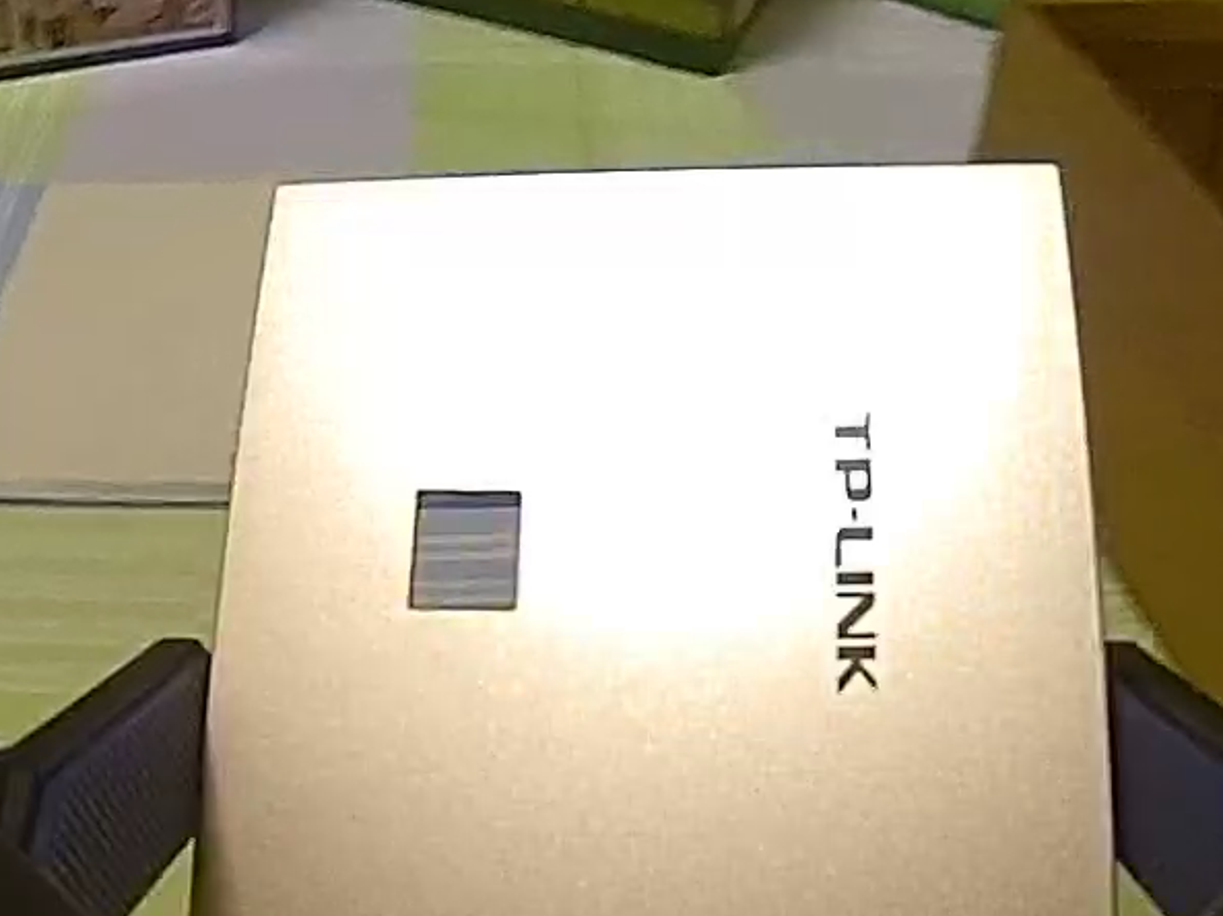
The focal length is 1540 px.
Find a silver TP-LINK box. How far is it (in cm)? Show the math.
Pixel: (663, 551)
Edges: (224, 588), (1096, 575)
Apparent span = sqrt((1096 - 224)**2 + (588 - 575)**2) = 872 px
Actual span ~ 8.2 cm
Depth = focal length * actual span / apparent span = 1540 * 8.2 / 872 = 14.5 cm
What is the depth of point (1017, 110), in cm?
49.1
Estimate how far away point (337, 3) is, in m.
0.707
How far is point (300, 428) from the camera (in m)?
0.149
